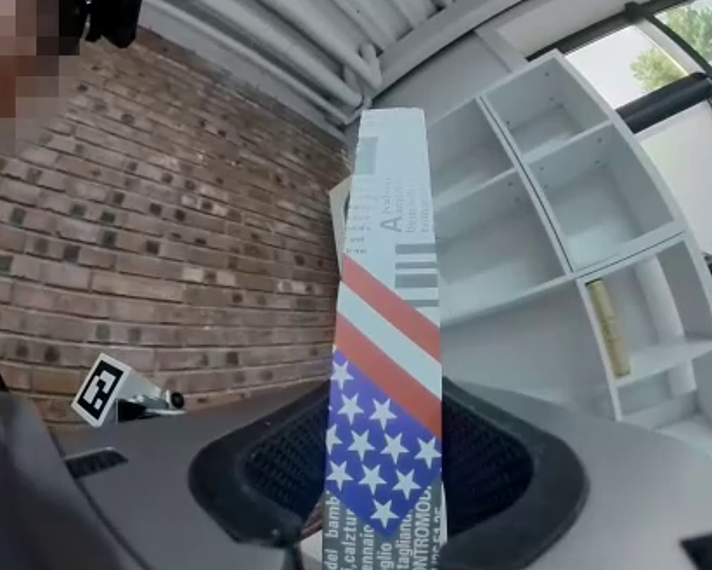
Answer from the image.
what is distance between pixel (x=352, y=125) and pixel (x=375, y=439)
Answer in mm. roughly 1873 millimeters
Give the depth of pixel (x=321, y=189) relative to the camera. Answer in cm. 126.4 centimeters from the camera.
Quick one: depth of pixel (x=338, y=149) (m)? Close to 1.504 meters.
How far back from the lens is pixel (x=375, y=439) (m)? It's 0.094 meters away.
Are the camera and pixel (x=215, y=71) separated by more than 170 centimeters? no
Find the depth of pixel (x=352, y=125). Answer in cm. Depth: 158.3 centimeters.
